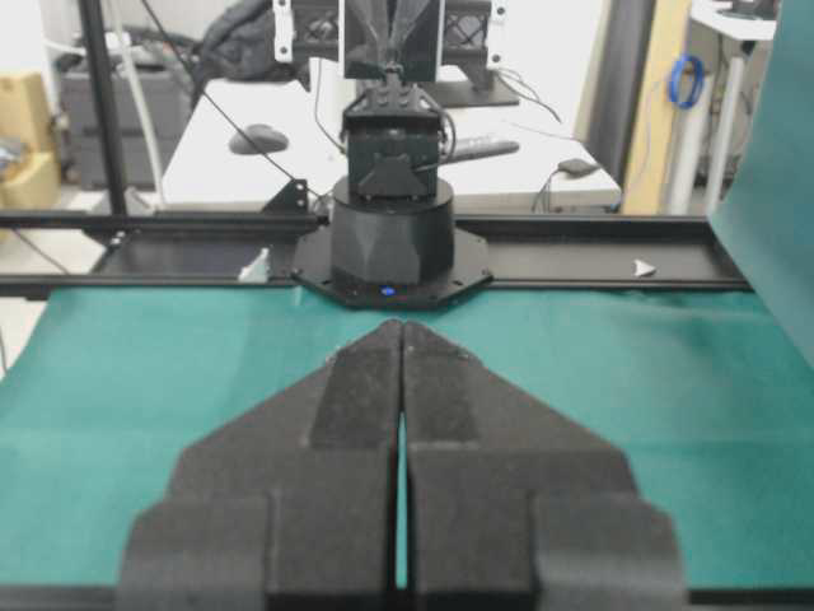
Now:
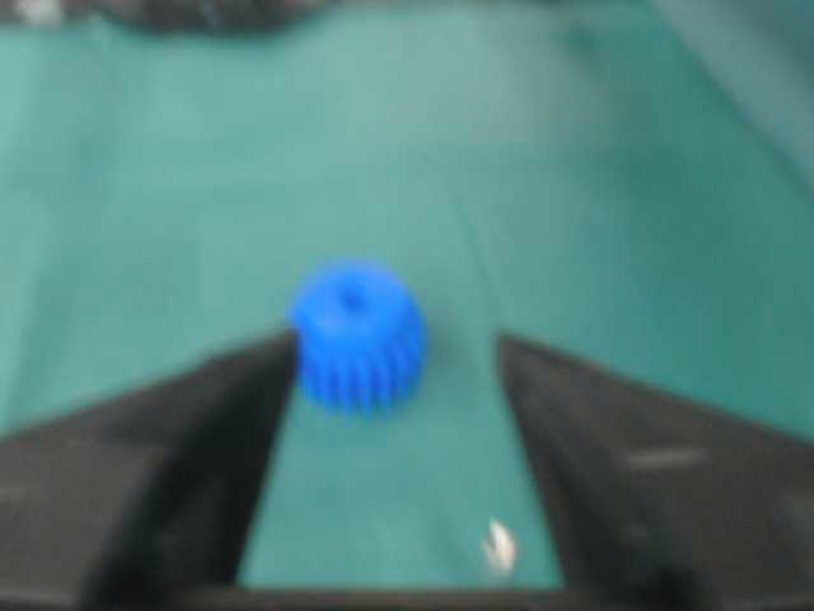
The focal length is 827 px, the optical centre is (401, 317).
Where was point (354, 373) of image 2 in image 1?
out of view
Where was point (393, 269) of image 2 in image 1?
hidden
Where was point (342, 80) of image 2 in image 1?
[497, 362]
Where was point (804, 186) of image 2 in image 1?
out of view
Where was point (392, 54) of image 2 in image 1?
[539, 342]
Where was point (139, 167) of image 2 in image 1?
hidden
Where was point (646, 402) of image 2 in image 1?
on the gripper
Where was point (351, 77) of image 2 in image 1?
[504, 359]
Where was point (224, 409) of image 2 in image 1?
on the gripper
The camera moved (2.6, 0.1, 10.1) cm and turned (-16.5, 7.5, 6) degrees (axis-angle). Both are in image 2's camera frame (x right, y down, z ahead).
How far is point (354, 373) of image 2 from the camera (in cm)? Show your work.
Match in image 1: out of view, so can't triangulate
Depth by eye ≈ 37.6 cm
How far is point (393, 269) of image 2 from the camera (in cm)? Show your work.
Match in image 1: hidden, so can't triangulate
Depth by eye ≈ 45.5 cm
